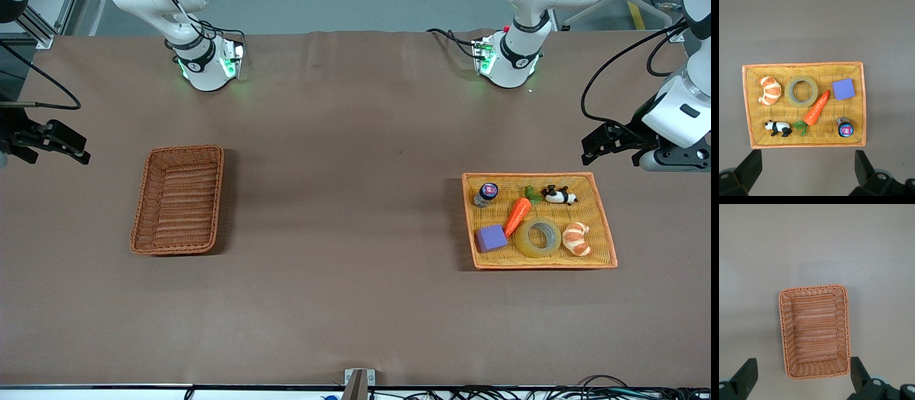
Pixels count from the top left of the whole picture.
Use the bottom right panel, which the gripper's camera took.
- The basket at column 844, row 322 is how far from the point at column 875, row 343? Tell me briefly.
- I get 7.0 inches.
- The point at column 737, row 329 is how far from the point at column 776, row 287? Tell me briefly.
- I get 9.1 inches.
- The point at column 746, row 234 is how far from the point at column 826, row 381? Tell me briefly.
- I get 26.0 inches.
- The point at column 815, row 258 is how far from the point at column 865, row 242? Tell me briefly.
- I get 7.9 inches.
